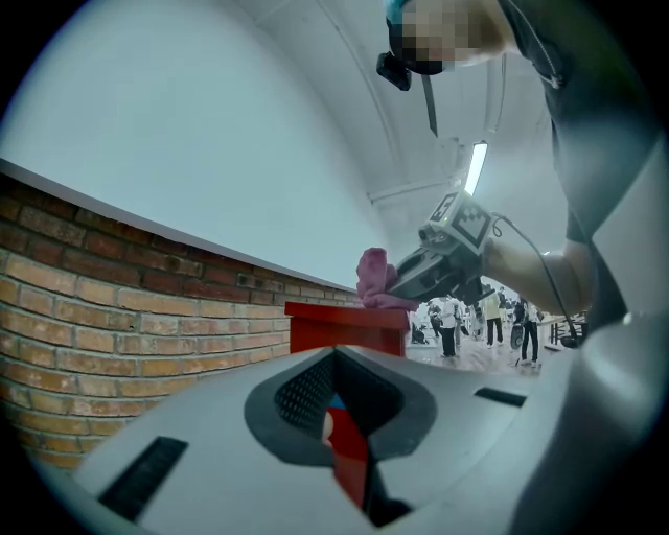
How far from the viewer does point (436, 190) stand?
2.087 meters

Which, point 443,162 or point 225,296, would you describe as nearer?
point 225,296

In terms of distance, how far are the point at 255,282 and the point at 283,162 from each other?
0.553m

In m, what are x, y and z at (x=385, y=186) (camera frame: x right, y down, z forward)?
(0.777, -1.255, 2.218)

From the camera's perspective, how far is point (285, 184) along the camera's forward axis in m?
0.634

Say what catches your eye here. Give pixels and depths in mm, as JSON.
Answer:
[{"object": "cloth", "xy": [376, 283], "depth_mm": 213}]

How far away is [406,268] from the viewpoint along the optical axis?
0.800 feet

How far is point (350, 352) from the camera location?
0.311ft

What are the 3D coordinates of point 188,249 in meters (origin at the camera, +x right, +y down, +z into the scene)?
(-0.443, -0.056, 0.376)

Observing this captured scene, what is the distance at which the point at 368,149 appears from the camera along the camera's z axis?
167.4cm

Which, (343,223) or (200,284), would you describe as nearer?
(200,284)

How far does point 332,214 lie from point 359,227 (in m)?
0.529

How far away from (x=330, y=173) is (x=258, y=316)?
106.1cm

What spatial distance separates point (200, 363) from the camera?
348 mm

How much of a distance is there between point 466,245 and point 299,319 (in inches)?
10.33

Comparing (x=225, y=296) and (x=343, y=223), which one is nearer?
(x=225, y=296)

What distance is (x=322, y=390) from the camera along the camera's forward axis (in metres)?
0.086

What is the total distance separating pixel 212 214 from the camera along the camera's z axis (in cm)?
35.4
